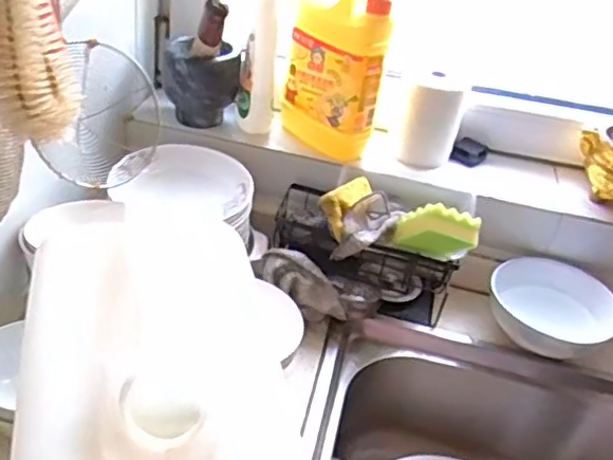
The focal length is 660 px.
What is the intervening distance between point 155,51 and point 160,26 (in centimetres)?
3.4

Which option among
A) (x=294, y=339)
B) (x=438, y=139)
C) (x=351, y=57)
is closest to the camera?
(x=294, y=339)

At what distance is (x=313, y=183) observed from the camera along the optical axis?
0.874 metres

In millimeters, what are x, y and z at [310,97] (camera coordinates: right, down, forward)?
(3, -170, 862)

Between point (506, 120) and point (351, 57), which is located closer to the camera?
point (351, 57)

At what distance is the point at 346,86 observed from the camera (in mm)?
817

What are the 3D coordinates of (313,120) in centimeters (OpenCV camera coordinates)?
(0.7, -14.3, 87.0)

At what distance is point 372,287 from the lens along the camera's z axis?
0.834 meters

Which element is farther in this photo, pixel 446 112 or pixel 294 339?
pixel 446 112

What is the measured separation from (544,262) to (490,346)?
0.127m

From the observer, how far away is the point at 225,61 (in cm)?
86.3

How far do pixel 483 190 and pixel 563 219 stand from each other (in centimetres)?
11.2

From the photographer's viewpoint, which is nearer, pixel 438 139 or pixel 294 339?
pixel 294 339

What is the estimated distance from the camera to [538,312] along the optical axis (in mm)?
847

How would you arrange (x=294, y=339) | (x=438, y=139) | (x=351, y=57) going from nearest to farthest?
(x=294, y=339)
(x=351, y=57)
(x=438, y=139)

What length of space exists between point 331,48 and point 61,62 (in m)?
0.426

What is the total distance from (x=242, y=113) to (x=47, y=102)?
509 millimetres

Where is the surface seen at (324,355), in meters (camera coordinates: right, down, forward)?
(0.021, 0.148, 0.775)

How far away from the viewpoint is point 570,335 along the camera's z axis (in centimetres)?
83.0

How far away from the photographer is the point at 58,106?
16.70 inches

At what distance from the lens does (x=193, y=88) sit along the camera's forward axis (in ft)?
2.785

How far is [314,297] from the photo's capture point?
78.2 centimetres

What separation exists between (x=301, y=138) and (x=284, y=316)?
11.30 inches
